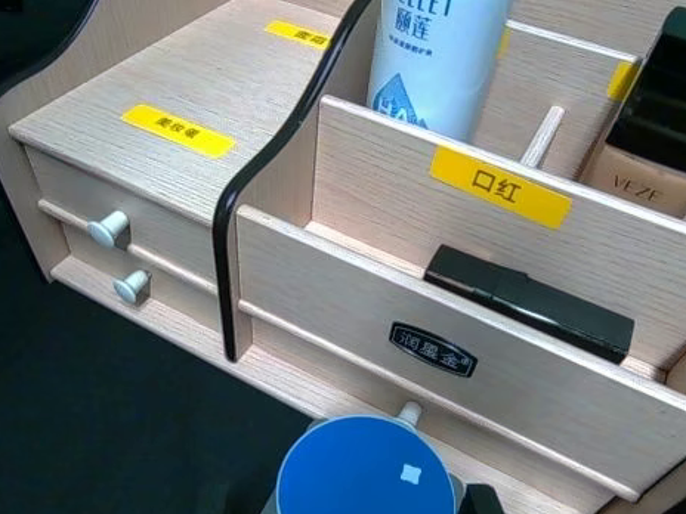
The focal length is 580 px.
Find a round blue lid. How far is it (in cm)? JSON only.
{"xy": [364, 489], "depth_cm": 17.4}
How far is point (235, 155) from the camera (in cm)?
22.9
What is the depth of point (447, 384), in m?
0.202
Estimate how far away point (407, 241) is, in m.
0.242
